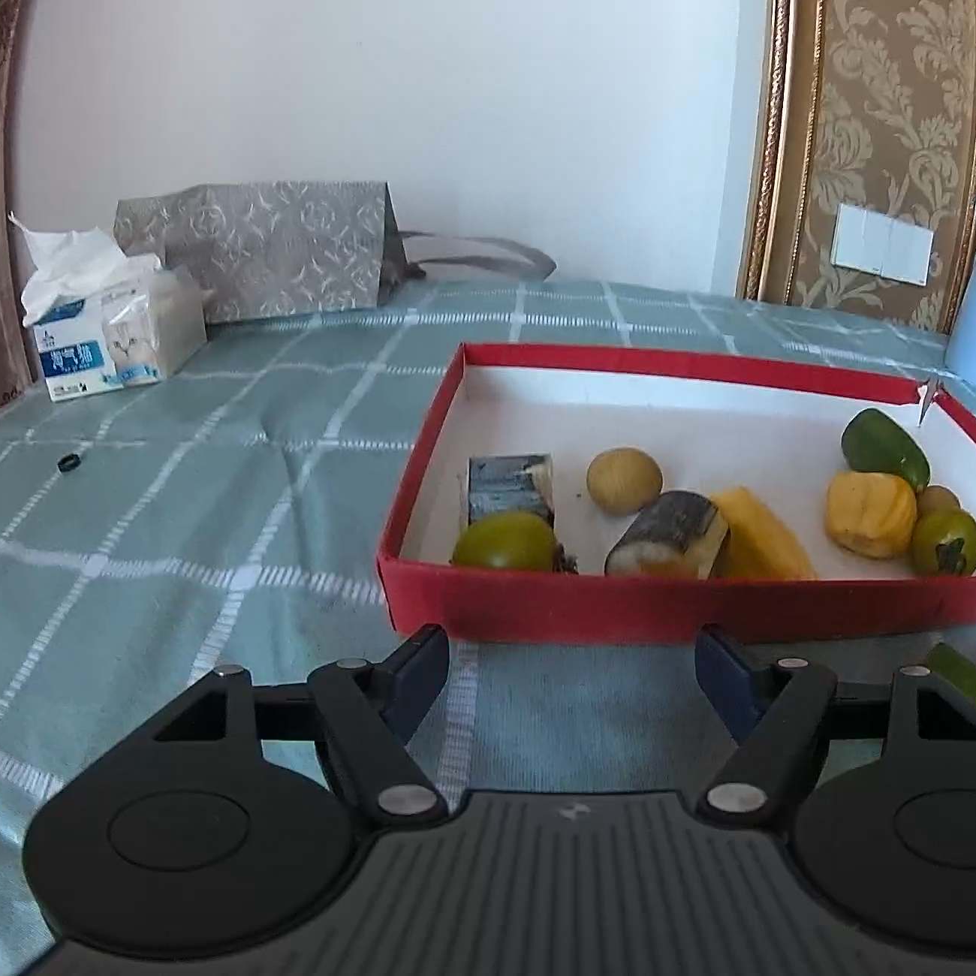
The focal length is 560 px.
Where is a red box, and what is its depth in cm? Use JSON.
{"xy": [476, 604], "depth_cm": 16.4}
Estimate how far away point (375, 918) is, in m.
0.039
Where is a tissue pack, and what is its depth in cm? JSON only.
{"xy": [130, 333], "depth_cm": 30.2}
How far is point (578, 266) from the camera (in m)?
0.740
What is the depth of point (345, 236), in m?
0.423
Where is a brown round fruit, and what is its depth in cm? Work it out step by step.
Position in the image: (622, 476)
Edges: (592, 500), (653, 459)
Apparent size = sqrt((653 - 592)^2 + (500 - 459)^2) = 73 px
Actual size: about 3.0 cm
Depth = focal length * actual size / apparent size = 560 * 3.0 / 73 = 23.0 cm
